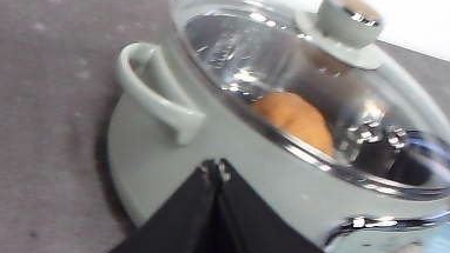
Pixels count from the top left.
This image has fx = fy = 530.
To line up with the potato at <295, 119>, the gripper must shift right.
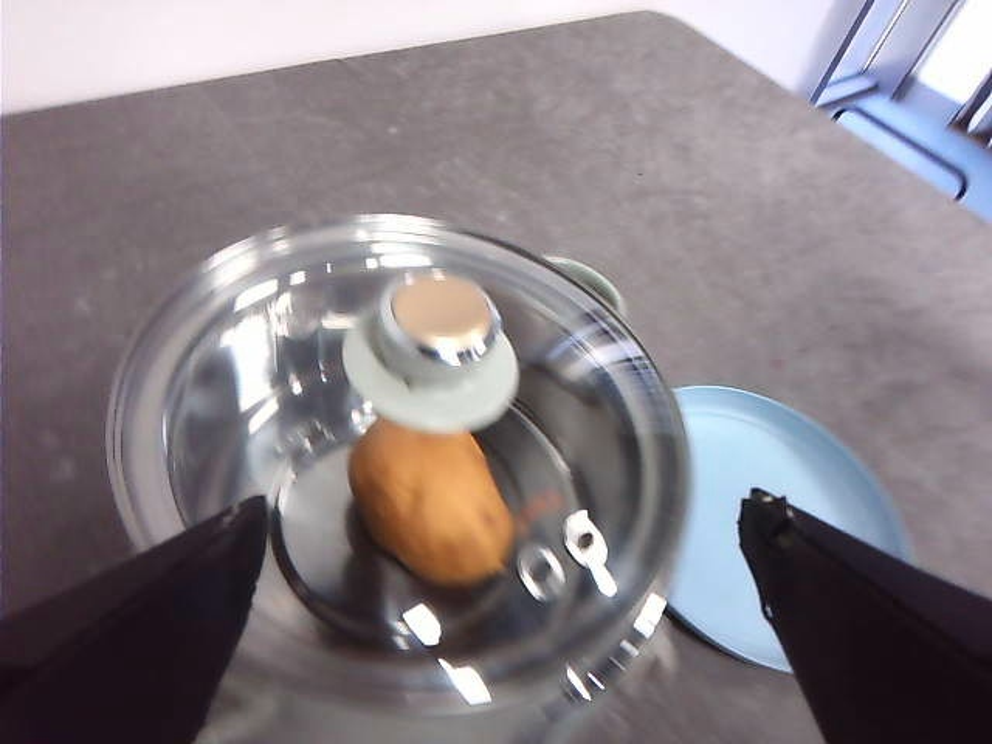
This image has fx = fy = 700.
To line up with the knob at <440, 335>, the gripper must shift left.
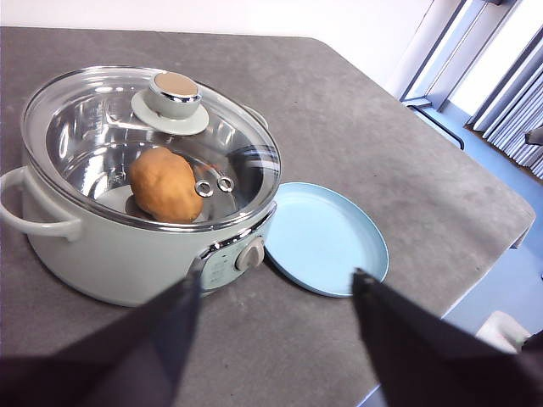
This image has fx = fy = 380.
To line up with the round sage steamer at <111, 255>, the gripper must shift left.
